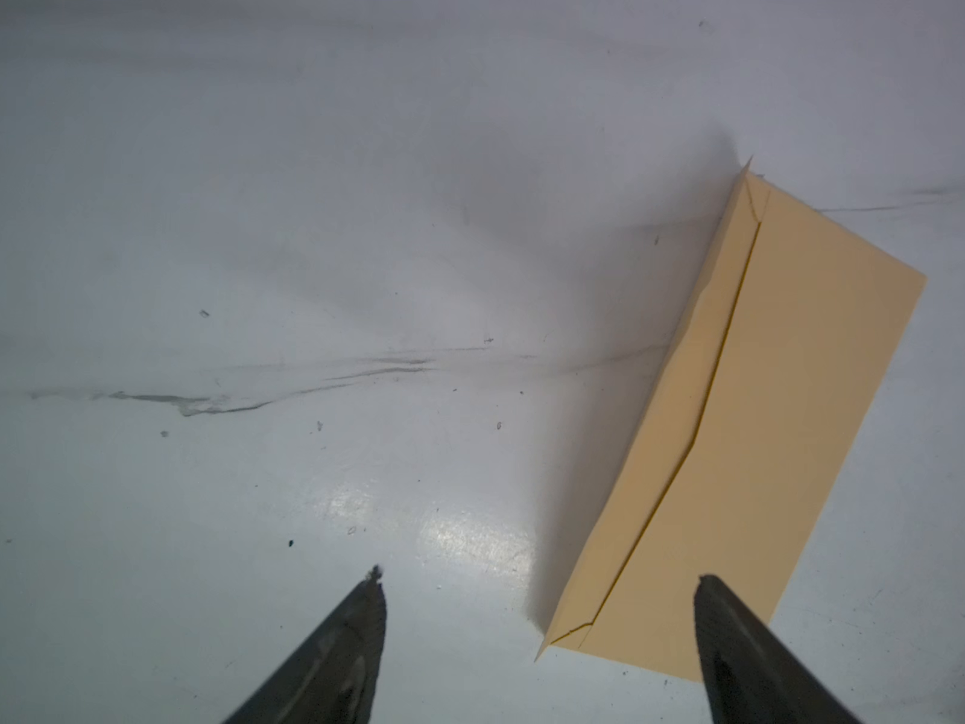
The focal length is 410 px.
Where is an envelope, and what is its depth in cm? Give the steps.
Pixel: (800, 308)
Opposite edges: (647, 668), (834, 223)
Apparent span = sqrt((834 - 647)^2 + (668 - 223)^2) = 483 px
True span: about 22.8 cm
Distance = focal length * true span / apparent span = 410 * 22.8 / 483 = 19.4 cm
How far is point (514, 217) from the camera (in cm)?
16.5
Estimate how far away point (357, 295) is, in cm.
16.1
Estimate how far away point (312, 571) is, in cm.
17.7
